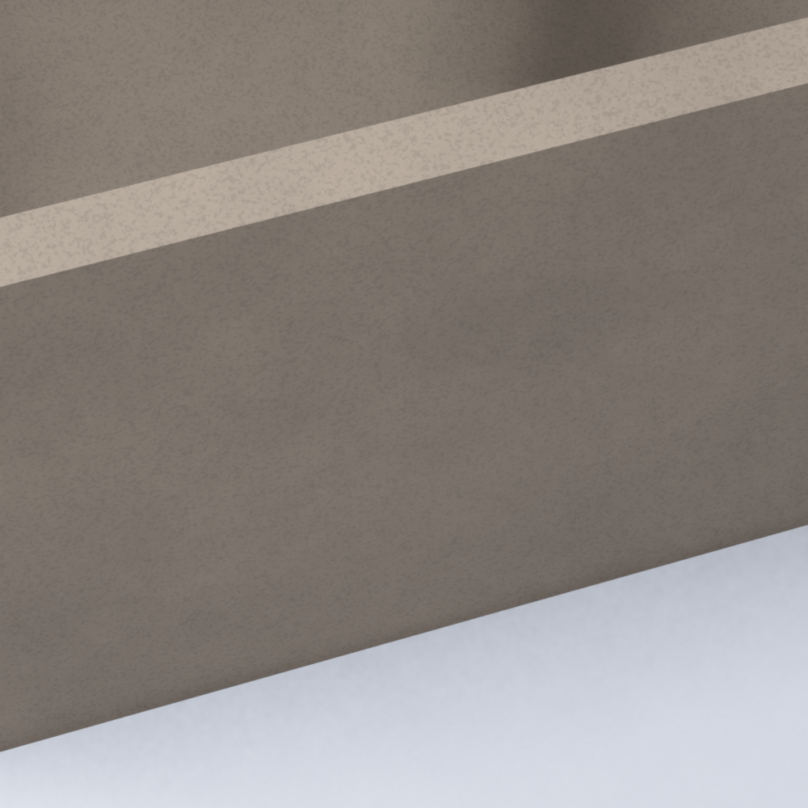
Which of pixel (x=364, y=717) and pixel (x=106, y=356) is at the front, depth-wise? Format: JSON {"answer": "pixel (x=106, y=356)"}
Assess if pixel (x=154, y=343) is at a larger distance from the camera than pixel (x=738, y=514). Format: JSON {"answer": false}
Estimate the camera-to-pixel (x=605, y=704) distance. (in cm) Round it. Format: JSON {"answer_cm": 71}
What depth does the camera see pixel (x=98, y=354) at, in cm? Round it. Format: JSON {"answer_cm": 59}
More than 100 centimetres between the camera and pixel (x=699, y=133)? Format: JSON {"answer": false}
